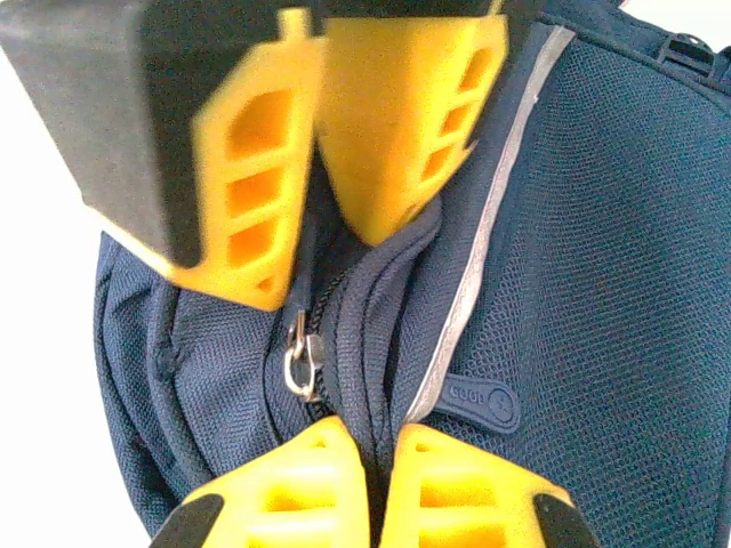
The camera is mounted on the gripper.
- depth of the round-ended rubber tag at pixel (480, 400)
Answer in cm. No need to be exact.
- ~11 centimeters
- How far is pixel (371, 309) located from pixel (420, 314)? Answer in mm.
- ~16 millimeters
